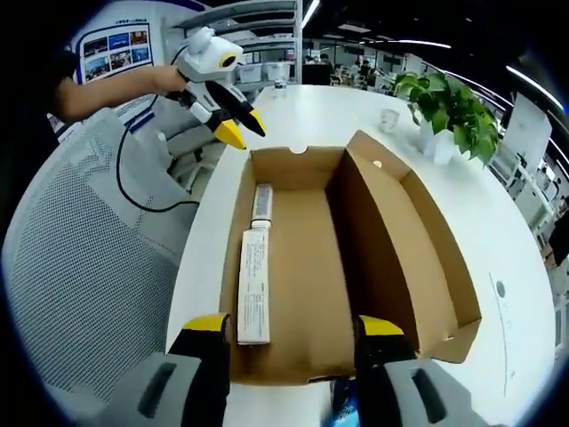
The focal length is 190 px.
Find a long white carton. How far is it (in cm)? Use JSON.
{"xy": [253, 285], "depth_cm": 16.5}
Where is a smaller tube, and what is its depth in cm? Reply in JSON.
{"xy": [260, 203], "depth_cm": 27.7}
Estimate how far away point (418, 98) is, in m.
0.35
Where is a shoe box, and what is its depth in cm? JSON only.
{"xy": [356, 267], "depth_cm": 23.4}
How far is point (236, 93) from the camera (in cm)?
23.1
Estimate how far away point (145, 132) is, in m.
1.19
